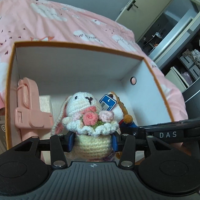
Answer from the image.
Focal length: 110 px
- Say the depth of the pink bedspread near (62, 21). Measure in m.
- Its depth is about 0.490 metres.
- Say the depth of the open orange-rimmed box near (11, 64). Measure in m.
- Its depth is about 0.118 metres.
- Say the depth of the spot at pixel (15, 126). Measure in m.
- Its depth is about 0.115 metres.
